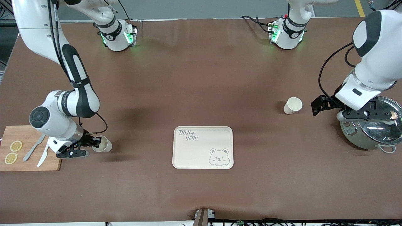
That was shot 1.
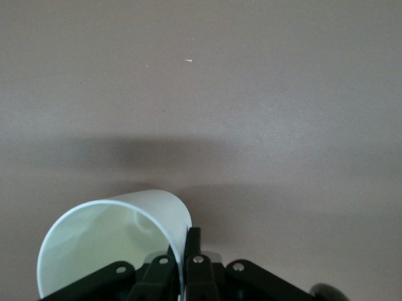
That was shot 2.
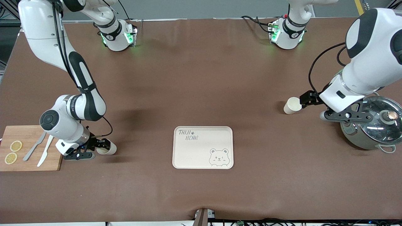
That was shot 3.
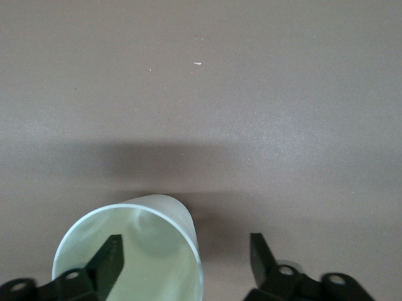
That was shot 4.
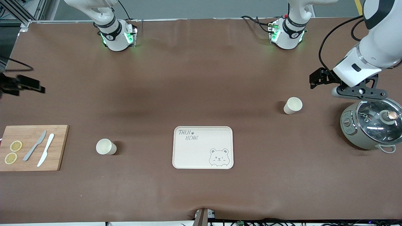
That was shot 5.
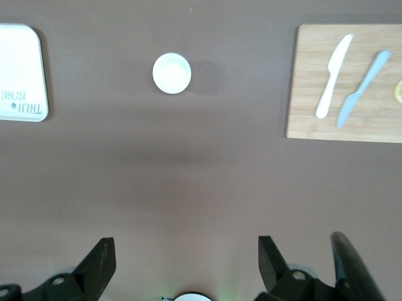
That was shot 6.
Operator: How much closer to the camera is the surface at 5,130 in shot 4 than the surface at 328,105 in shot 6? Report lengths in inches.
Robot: 13.0 inches.
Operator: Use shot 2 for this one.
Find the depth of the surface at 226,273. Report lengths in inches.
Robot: 4.3 inches.
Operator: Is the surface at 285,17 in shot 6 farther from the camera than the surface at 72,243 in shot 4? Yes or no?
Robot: Yes.
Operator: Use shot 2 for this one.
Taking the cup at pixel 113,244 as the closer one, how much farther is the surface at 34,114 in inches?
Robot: 2.0 inches.
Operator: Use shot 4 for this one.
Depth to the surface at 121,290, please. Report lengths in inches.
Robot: 6.4 inches.
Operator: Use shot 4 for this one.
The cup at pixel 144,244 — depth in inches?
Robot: 7.6 inches.
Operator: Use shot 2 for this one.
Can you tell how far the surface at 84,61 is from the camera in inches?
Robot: 8.9 inches.
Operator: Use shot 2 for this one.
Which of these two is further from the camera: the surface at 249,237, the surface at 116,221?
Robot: The surface at 249,237.
